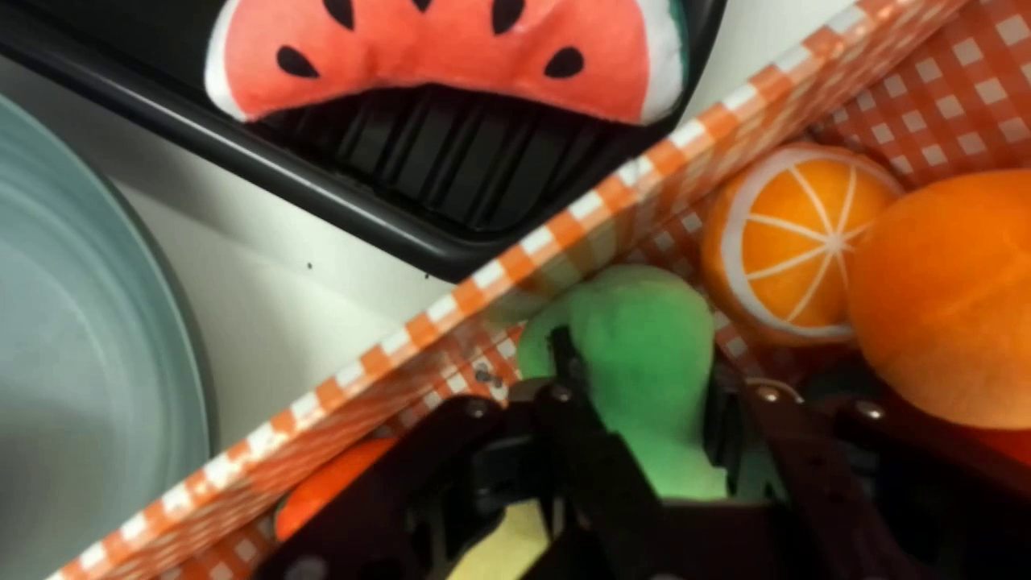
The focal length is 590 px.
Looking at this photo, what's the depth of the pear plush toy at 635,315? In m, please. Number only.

0.145

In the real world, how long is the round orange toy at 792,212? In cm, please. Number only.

5.4

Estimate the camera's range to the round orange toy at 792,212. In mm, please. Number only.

150

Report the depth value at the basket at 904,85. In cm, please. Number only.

14.7

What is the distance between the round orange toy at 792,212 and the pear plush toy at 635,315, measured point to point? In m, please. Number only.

0.049

